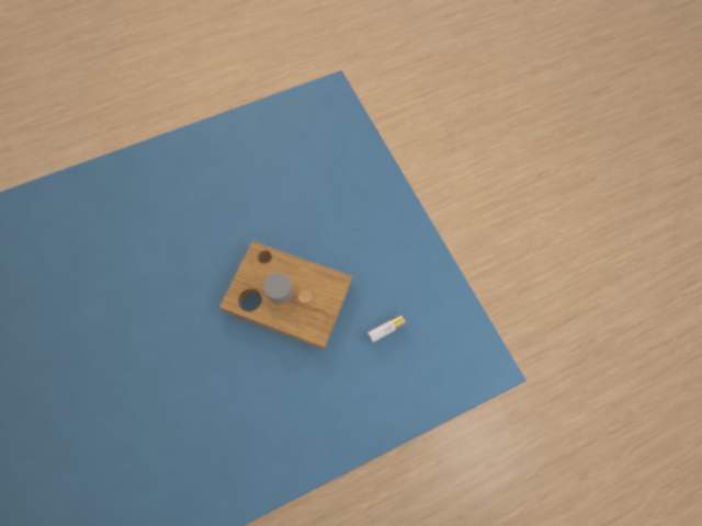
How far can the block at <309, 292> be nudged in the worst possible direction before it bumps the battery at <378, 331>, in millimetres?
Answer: 59
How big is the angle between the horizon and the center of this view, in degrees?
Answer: 68
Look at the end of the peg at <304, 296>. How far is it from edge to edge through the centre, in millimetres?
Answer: 23
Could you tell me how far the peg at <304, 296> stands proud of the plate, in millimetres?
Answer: 14
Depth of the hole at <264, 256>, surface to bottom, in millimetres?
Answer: 19
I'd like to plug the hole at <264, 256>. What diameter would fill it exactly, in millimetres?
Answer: 26
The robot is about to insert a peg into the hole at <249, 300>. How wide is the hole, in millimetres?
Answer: 41
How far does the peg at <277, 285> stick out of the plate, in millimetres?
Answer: 33
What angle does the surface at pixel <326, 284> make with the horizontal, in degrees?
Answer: 0
